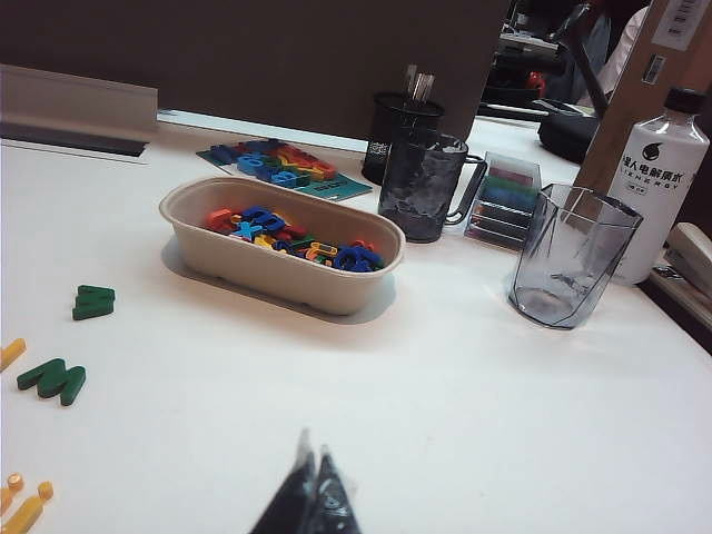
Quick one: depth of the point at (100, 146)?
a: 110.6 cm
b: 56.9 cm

b

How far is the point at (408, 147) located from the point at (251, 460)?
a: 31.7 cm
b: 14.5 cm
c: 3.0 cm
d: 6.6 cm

a

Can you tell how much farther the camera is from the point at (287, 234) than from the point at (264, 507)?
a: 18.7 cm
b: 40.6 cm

a

